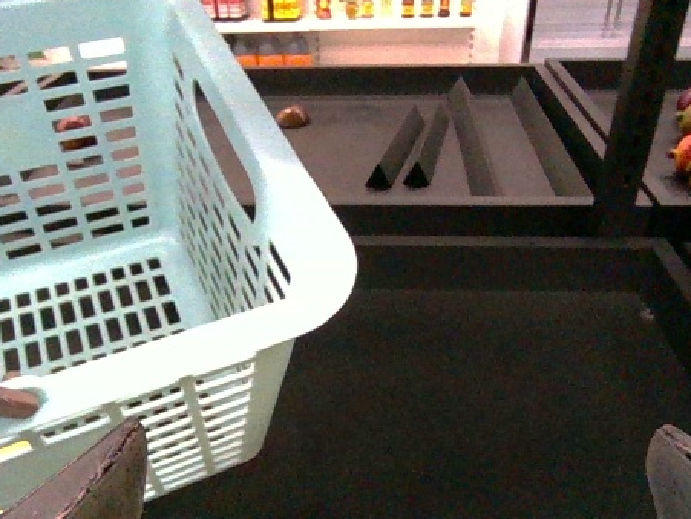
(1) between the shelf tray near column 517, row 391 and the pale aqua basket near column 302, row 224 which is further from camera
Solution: The shelf tray.
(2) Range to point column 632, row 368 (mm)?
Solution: 673 mm.
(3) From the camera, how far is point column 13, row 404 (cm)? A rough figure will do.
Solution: 17 cm.
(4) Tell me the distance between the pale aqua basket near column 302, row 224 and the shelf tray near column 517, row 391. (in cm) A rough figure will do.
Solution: 46 cm.
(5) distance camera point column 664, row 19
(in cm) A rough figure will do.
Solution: 67 cm.
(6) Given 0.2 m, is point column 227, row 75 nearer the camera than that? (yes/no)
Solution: No.
